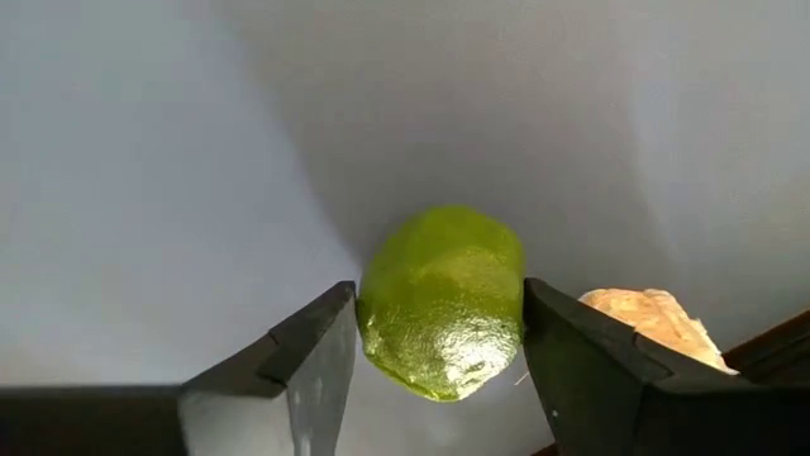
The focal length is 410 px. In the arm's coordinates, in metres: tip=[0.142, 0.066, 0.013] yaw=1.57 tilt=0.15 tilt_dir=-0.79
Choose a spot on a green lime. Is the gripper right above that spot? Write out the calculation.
Green lime: pixel (443, 304)
Where the gripper would land: (443, 299)
Error right in the image ≈ 0.000 m
Error up in the image ≈ 0.008 m
Image right, in the arm's axes = (cos(yaw), sin(yaw)) = (cos(1.57), sin(1.57)) = (0.001, 1.000)
Image up, in the arm's axes = (-sin(yaw), cos(yaw)) = (-1.000, 0.001)
Move = error right × image right + error up × image up = 0.000 × (0.001, 1.000) + 0.008 × (-1.000, 0.001) = (-0.008, 0.000) m
New position = tip + move = (0.142, 0.066) + (-0.008, 0.000) = (0.134, 0.066) m
Length of the move = √((-0.008)² + 0.000²) = 0.008 m
Lined up (within 0.02 m)? 0.008 < 0.02, so yes
